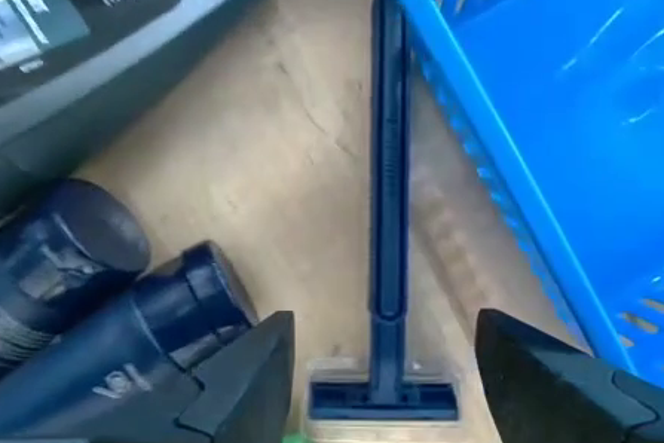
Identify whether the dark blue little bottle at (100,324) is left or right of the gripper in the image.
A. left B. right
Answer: A
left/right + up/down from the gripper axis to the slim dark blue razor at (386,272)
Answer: Left 0.2 cm; up 1.1 cm.
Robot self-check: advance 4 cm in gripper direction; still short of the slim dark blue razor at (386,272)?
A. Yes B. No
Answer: B
